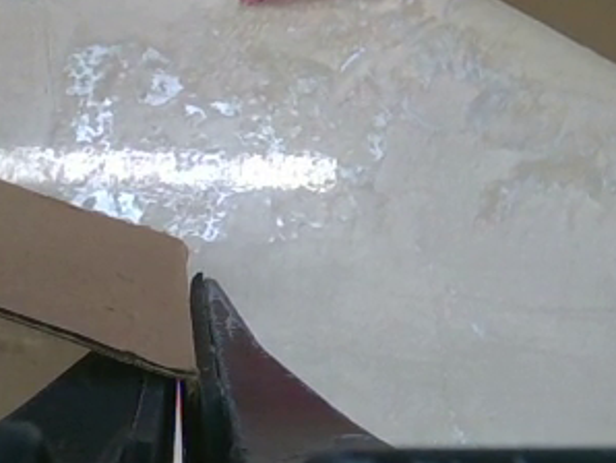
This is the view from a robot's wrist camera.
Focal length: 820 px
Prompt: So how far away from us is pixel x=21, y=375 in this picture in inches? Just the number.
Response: 5.7

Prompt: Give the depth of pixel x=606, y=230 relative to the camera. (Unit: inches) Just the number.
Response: 15.2

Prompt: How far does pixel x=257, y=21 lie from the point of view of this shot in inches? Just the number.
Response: 13.6

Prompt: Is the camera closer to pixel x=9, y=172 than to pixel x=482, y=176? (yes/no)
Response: Yes

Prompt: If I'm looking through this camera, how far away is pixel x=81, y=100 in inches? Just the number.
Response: 12.7

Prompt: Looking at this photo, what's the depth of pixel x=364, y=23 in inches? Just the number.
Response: 14.1

